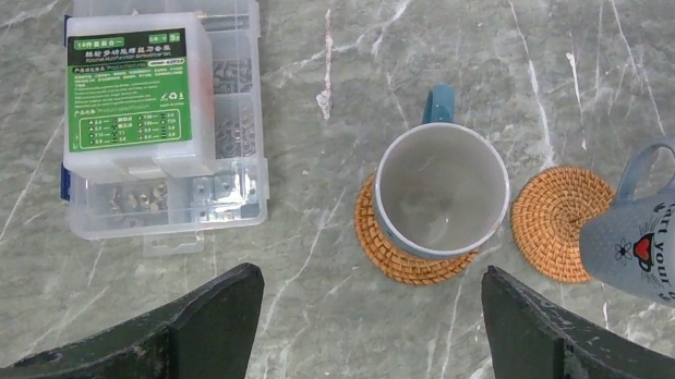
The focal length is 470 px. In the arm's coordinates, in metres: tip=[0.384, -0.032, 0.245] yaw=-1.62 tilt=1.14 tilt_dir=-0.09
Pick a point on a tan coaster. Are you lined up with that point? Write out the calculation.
Tan coaster: at (565, 197)
Spot straight below the gripper: (355, 310)
Offset right in the picture ≈ 0.175 m
Offset up in the picture ≈ 0.096 m
Picture right, in the arm's axes = (cos(yaw), sin(yaw)) = (cos(-1.62), sin(-1.62)) = (-0.049, -0.999)
Picture up, in the arm's axes = (-sin(yaw), cos(yaw)) = (0.999, -0.049)
Move = offset right * picture right + offset up * picture up = 0.175 * (-0.049, -0.999) + 0.096 * (0.999, -0.049) = (0.087, -0.180) m
Goal = tip + move = (0.384, -0.032) + (0.087, -0.180) = (0.471, -0.212) m
Distance to move = sqrt(0.087^2 + (-0.180)^2) = 0.200 m
Lined up (within 0.02 m)? 0.200 >= 0.02, so no
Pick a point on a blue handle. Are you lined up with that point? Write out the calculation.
Blue handle: at (440, 100)
Spot straight below the gripper: (355, 310)
Offset right in the picture ≈ 0.050 m
Offset up in the picture ≈ 0.132 m
Picture right, in the arm's axes = (cos(yaw), sin(yaw)) = (cos(-1.62), sin(-1.62)) = (-0.049, -0.999)
Picture up, in the arm's axes = (-sin(yaw), cos(yaw)) = (0.999, -0.049)
Move = offset right * picture right + offset up * picture up = 0.050 * (-0.049, -0.999) + 0.132 * (0.999, -0.049) = (0.129, -0.056) m
Goal = tip + move = (0.384, -0.032) + (0.129, -0.056) = (0.513, -0.088) m
Distance to move = sqrt(0.129^2 + (-0.056)^2) = 0.141 m
Lined up (within 0.02 m)? 0.141 >= 0.02, so no
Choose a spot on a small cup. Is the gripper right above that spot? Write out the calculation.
Small cup: at (661, 255)
Spot straight below the gripper: (355, 310)
Offset right in the picture ≈ 0.155 m
Offset up in the picture ≈ 0.023 m
Picture right, in the arm's axes = (cos(yaw), sin(yaw)) = (cos(-1.62), sin(-1.62)) = (-0.049, -0.999)
Picture up, in the arm's axes = (-sin(yaw), cos(yaw)) = (0.999, -0.049)
Move = offset right * picture right + offset up * picture up = 0.155 * (-0.049, -0.999) + 0.023 * (0.999, -0.049) = (0.015, -0.156) m
Goal = tip + move = (0.384, -0.032) + (0.015, -0.156) = (0.399, -0.188) m
Distance to move = sqrt(0.015^2 + (-0.156)^2) = 0.157 m
Lined up (within 0.02 m)? 0.157 >= 0.02, so no
